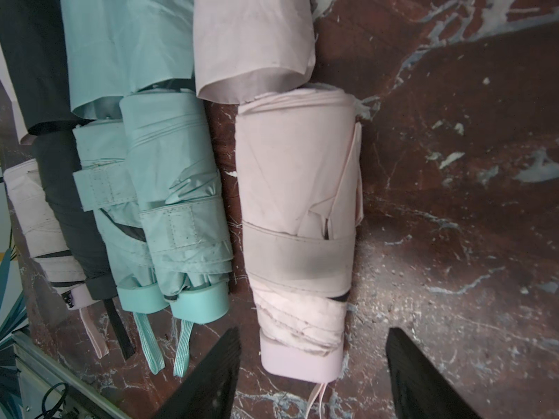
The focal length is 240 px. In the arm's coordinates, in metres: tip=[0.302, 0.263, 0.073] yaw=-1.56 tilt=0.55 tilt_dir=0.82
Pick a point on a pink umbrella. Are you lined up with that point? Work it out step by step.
Pink umbrella: pixel (297, 199)
Spot straight below the gripper: (339, 300)
Gap right in the picture ≈ -0.018 m
Gap up in the picture ≈ 0.051 m
Picture right, in the arm's axes = (cos(yaw), sin(yaw)) = (cos(-1.56), sin(-1.56)) = (0.011, -1.000)
Picture up, in the arm's axes = (-sin(yaw), cos(yaw)) = (1.000, 0.011)
Move = gap right × picture right + gap up × picture up = -0.018 × (0.011, -1.000) + 0.051 × (1.000, 0.011) = (0.051, 0.019) m
New position = tip + move = (0.302, 0.263) + (0.051, 0.019) = (0.353, 0.282) m
Distance to move = √(0.051² + 0.019²) = 0.054 m
Lined up (within 0.02 m)? 0.054 ≥ 0.02, so no
